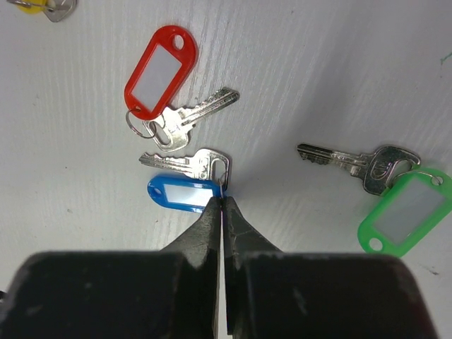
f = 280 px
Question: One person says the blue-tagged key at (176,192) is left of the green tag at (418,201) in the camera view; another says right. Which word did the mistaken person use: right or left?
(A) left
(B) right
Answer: (B) right

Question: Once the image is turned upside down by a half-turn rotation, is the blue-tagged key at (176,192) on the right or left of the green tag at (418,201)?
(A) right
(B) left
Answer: (A) right

